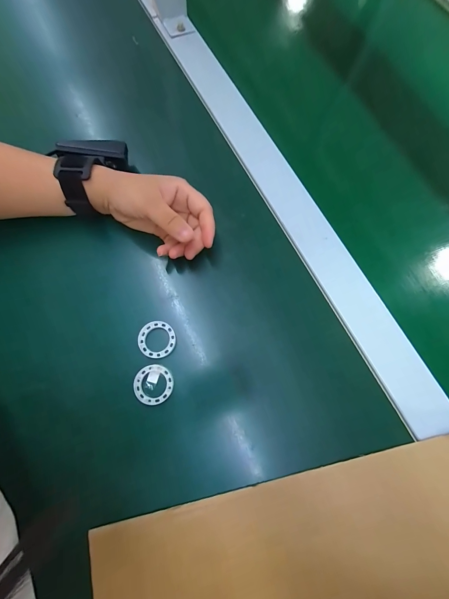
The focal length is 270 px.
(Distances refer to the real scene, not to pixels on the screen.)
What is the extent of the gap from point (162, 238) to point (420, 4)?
747mm

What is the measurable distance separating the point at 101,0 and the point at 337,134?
0.692 m

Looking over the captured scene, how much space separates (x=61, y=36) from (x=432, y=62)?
2.742ft

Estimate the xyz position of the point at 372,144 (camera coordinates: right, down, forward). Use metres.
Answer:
(0.461, -0.489, 0.844)

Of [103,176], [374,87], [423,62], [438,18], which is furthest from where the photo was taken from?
[374,87]

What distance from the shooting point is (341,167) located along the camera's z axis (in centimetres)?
94.6

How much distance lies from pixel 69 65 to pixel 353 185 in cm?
89.6

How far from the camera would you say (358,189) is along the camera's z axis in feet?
3.105

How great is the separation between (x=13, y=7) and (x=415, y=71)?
850 millimetres

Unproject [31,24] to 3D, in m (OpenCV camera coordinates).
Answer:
(-0.374, -0.532, 0.510)

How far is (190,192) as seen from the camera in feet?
0.883

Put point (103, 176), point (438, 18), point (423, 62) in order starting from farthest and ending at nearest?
point (423, 62) → point (438, 18) → point (103, 176)

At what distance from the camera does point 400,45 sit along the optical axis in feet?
2.034

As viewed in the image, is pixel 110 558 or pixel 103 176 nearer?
pixel 110 558

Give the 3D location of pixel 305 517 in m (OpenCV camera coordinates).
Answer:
(0.069, 0.186, 0.234)

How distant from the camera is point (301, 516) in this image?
0.767 ft

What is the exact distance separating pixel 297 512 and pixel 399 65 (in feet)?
3.056

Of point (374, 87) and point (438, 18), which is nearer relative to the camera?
point (438, 18)

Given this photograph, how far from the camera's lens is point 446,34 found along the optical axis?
575 millimetres

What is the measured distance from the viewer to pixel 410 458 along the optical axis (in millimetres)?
251

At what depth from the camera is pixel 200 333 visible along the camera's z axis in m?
0.582

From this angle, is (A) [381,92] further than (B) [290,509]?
Yes

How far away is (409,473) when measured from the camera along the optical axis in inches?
9.70
